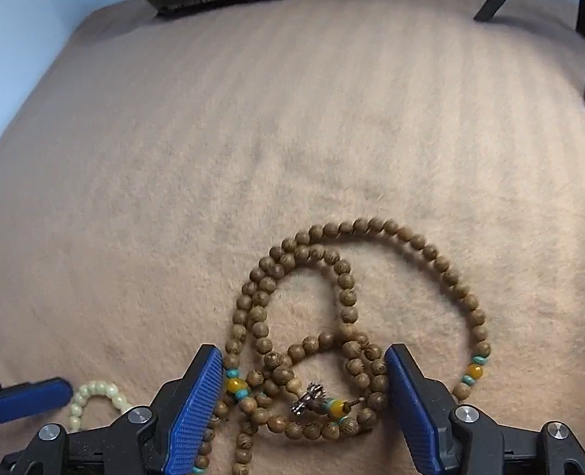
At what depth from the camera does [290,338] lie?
0.413ft

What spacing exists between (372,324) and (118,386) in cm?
12.4

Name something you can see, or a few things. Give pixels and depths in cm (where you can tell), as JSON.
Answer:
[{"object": "small silver charm", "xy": [310, 397], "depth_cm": 10.6}, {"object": "long brown wooden bead necklace", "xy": [353, 295]}]

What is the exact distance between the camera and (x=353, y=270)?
0.132 meters

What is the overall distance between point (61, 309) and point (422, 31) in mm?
311

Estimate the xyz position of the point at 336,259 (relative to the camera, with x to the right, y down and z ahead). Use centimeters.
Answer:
(1.8, 0.9, 13.3)

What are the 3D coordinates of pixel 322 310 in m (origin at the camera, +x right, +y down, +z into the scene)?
(0.012, 0.029, 0.128)

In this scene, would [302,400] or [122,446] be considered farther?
[302,400]

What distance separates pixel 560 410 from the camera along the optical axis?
0.278 feet

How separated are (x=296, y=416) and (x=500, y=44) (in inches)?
10.84

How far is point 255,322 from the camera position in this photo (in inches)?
5.07

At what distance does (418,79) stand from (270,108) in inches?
3.60

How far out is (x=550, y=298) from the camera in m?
0.106

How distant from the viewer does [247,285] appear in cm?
13.6

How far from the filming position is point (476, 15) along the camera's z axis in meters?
0.200

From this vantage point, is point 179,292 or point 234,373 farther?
point 179,292

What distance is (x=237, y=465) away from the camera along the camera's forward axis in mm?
104

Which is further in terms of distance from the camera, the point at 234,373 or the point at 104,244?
the point at 104,244
